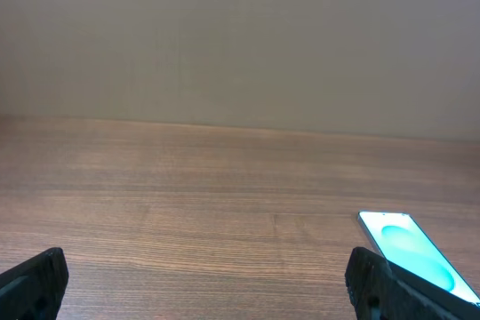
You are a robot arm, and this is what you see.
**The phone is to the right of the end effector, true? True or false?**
true

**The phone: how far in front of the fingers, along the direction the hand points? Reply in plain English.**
Approx. 18.7 cm.

